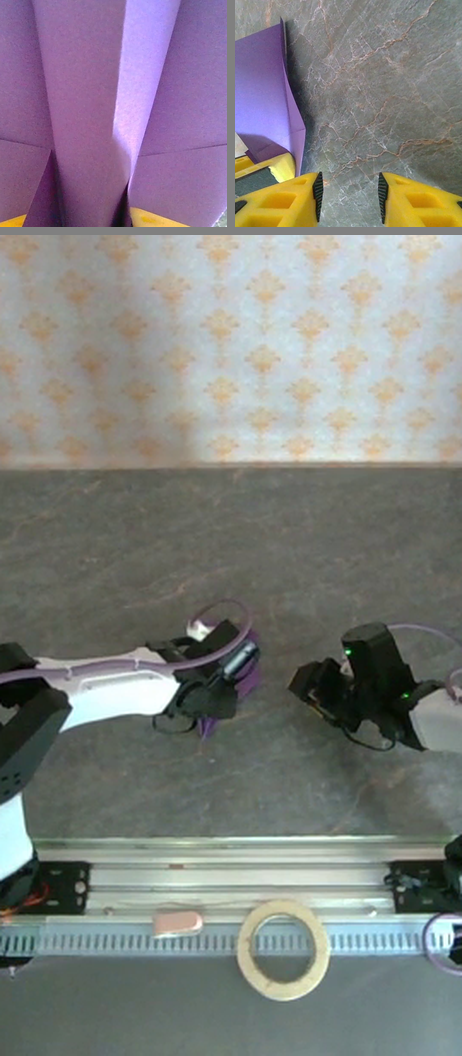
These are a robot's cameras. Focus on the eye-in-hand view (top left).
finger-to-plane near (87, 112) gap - 4.7 cm
